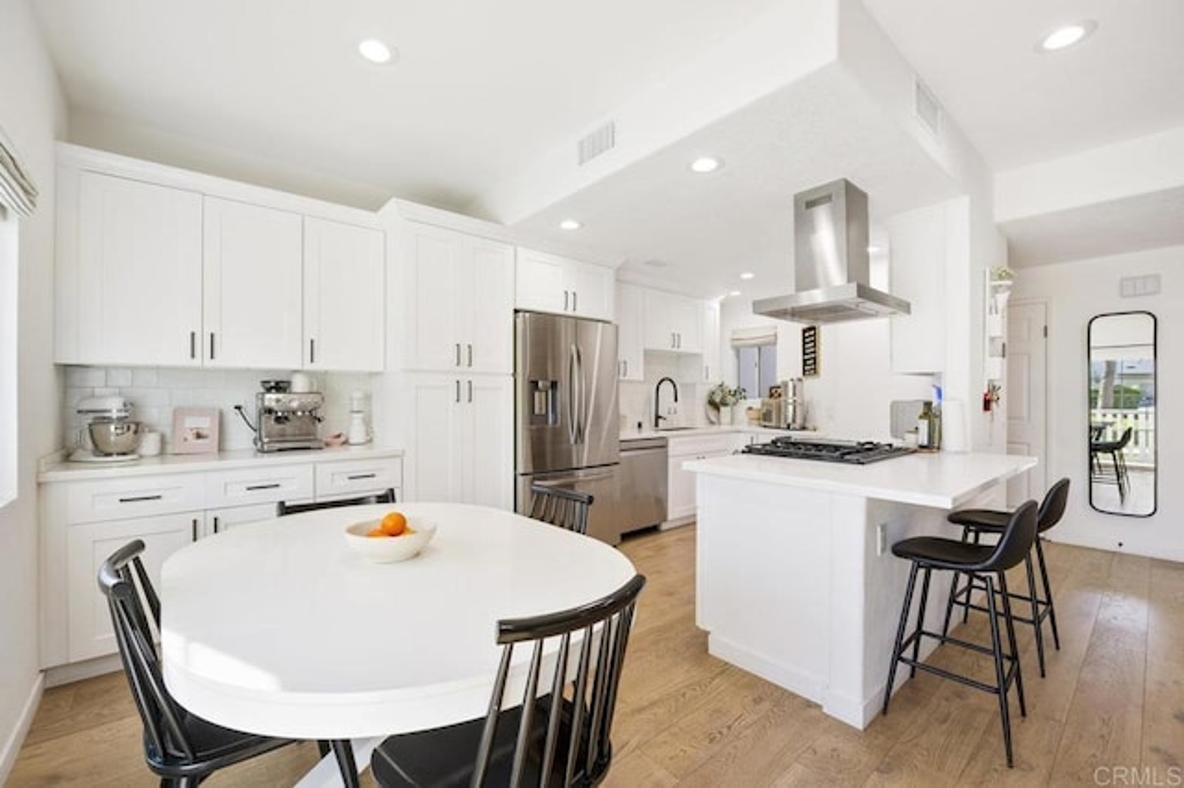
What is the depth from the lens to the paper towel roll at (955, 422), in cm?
302.0
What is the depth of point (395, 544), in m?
1.376
